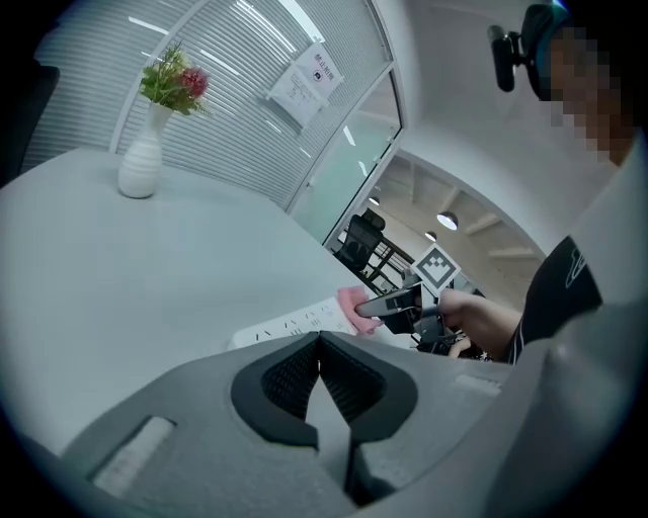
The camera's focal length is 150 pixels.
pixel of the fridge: Not found
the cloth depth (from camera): 285mm
